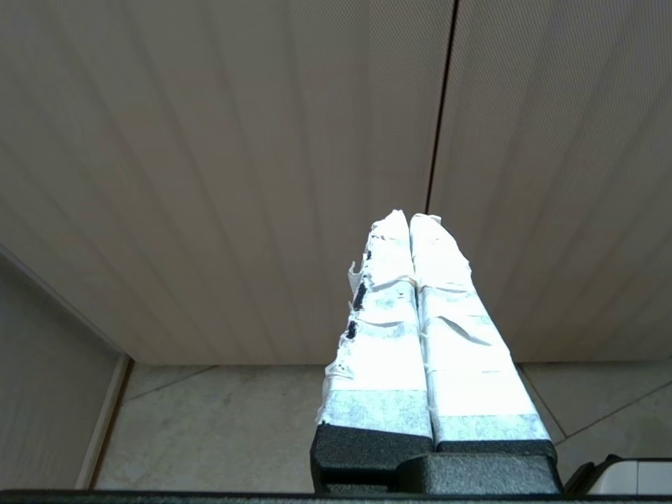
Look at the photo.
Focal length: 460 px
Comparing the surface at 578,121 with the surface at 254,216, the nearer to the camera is the surface at 578,121.
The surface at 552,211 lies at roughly 0.40 m from the camera.
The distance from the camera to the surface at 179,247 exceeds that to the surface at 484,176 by 0.10 m.
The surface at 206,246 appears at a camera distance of 0.46 m.
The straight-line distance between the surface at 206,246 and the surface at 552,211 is 0.33 m.
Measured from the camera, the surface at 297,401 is 0.75 m away.
